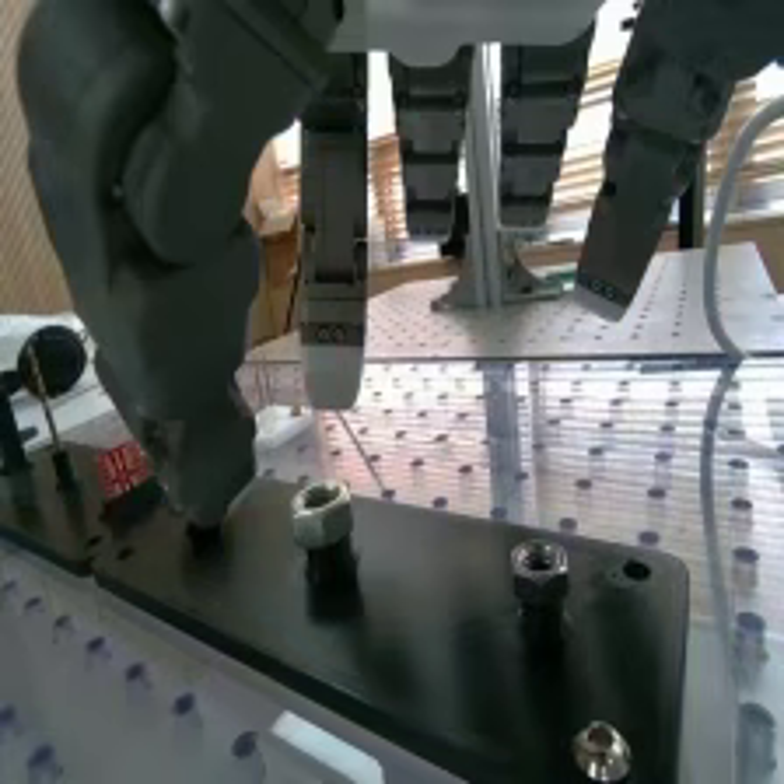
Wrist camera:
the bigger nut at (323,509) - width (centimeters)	1.7
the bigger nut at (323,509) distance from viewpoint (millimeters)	146
